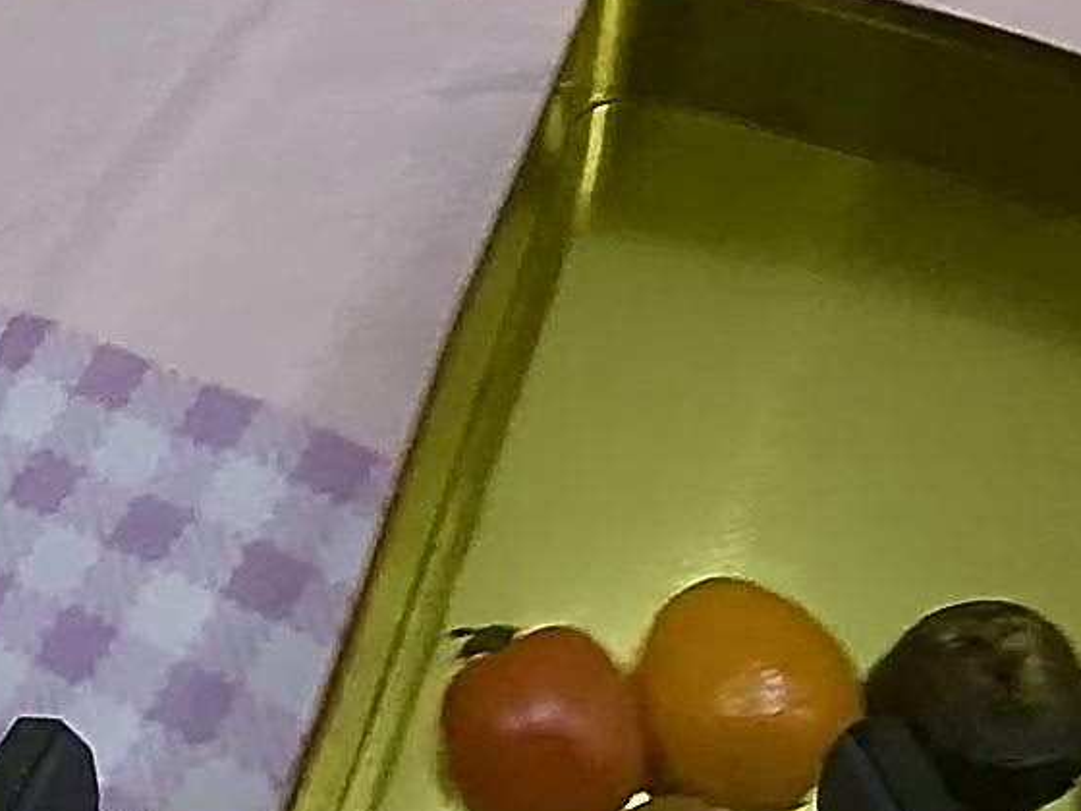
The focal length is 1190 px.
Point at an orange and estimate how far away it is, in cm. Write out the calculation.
Pixel: (751, 692)
Opposite edges: (680, 789), (794, 605)
Size in the image = √((794 − 680)² + (789 − 605)²) = 216 px
Actual size ≈ 3.5 cm
Distance from the camera = focal length × actual size ÷ size in the image = 1190 × 3.5 ÷ 216 = 19.3 cm
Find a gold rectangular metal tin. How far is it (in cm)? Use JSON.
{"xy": [848, 300], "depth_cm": 25.1}
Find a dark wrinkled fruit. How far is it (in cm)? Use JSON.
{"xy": [987, 682], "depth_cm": 18.3}
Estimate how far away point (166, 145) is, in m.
0.275
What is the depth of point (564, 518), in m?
0.225
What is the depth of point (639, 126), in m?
0.274
